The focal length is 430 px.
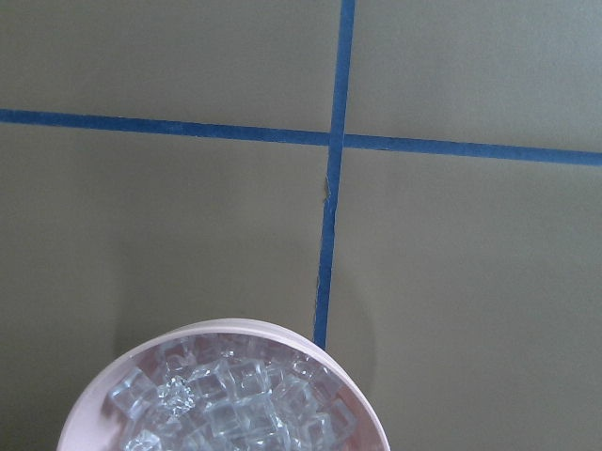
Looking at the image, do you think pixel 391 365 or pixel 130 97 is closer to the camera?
pixel 130 97

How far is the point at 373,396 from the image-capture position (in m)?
0.35

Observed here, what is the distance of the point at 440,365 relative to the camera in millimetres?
351

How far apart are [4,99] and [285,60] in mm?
215

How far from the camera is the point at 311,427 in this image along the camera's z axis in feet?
0.95

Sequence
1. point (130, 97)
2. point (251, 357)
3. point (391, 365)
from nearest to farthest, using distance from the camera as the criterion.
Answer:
point (251, 357) < point (130, 97) < point (391, 365)

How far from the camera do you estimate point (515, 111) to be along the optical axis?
1.077 ft

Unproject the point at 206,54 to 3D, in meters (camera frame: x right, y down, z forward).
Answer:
(-0.071, -0.126, 0.324)

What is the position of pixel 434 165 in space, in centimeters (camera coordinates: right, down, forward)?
(10.1, -4.5, 33.3)

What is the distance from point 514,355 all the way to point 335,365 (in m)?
0.18

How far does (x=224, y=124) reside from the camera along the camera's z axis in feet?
1.08

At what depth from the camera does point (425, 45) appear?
1.059 feet

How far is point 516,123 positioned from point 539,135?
0.02 meters

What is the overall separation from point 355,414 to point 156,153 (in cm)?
23.8

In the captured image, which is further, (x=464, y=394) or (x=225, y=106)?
(x=464, y=394)

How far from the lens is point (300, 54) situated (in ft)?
1.06

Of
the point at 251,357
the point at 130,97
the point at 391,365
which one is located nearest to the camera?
the point at 251,357

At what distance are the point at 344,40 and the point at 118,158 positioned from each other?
0.632ft

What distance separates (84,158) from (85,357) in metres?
0.16

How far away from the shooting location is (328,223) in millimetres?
338

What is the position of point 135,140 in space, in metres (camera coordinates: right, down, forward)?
(-0.127, -0.064, 0.331)

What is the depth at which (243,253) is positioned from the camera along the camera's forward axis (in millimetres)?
341
